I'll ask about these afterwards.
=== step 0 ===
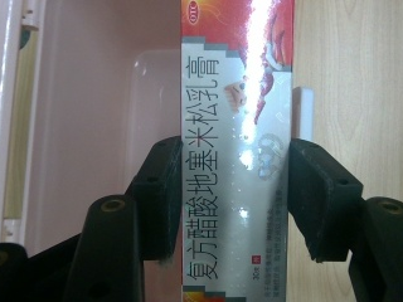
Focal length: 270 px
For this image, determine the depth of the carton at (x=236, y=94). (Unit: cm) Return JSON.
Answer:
{"result_cm": 8.3}
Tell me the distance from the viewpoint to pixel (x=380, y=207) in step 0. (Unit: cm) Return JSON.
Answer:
{"result_cm": 6.5}
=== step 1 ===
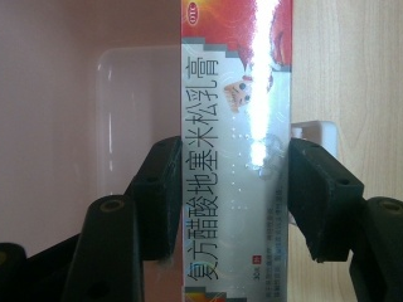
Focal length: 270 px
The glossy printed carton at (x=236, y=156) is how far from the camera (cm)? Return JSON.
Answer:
{"result_cm": 8.6}
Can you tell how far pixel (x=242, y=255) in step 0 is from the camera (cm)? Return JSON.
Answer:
{"result_cm": 8.9}
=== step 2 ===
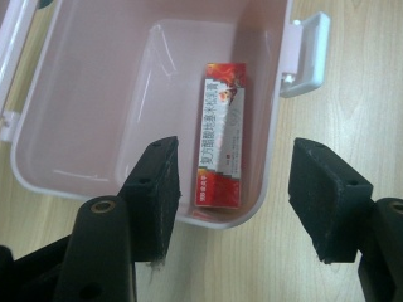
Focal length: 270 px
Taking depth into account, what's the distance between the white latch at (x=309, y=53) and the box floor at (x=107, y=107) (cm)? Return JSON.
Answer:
{"result_cm": 18.7}
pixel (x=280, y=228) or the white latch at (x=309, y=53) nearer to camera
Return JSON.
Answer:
{"result": "white latch at (x=309, y=53)"}
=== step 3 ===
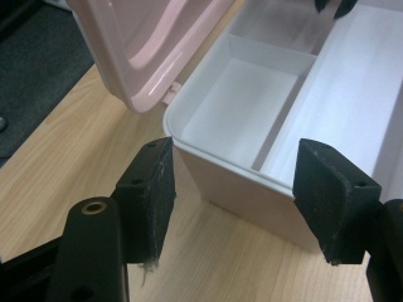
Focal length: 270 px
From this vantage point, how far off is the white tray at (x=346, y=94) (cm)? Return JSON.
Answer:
{"result_cm": 20.8}
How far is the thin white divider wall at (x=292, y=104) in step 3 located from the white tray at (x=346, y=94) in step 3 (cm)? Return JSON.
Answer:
{"result_cm": 4.5}
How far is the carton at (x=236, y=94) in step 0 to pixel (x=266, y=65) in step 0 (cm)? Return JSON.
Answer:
{"result_cm": 1.3}
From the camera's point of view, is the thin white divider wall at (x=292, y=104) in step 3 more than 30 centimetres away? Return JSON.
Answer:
{"result": false}
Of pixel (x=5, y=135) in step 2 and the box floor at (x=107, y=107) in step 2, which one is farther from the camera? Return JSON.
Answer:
{"result": "box floor at (x=107, y=107) in step 2"}
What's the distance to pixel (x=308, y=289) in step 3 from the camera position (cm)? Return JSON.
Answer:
{"result_cm": 24.2}
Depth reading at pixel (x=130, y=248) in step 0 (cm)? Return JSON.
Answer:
{"result_cm": 5.6}
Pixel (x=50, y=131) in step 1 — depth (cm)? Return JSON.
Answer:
{"result_cm": 19.8}
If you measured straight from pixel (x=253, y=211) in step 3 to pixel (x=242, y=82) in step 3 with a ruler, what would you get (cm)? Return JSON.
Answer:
{"result_cm": 11.1}
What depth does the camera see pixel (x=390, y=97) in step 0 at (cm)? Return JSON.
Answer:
{"result_cm": 25.8}
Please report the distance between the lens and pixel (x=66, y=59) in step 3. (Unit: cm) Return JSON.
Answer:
{"result_cm": 135.7}
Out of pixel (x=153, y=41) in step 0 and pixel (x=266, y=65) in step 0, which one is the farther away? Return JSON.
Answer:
{"result": "pixel (x=153, y=41) in step 0"}
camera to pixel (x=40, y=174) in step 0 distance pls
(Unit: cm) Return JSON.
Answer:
{"result_cm": 19.0}
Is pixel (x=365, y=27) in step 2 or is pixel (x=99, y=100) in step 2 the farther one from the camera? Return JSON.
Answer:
{"result": "pixel (x=365, y=27) in step 2"}
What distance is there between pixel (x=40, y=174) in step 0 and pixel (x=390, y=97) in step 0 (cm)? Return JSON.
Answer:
{"result_cm": 31.0}
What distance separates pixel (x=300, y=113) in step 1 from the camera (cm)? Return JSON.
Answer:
{"result_cm": 23.4}
